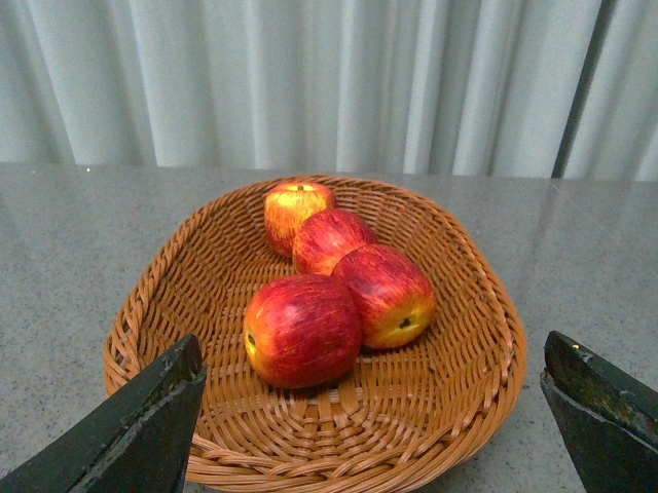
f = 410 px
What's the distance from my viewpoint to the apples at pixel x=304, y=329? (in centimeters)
Approximately 23.0 cm
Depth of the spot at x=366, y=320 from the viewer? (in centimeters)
Approximately 25.8 cm
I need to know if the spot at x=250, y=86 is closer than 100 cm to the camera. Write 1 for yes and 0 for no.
1
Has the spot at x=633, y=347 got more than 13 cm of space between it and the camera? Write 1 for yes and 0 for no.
1
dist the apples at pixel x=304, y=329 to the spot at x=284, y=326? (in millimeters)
Approximately 12 mm
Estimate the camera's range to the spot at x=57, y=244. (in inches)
Approximately 17.3 in
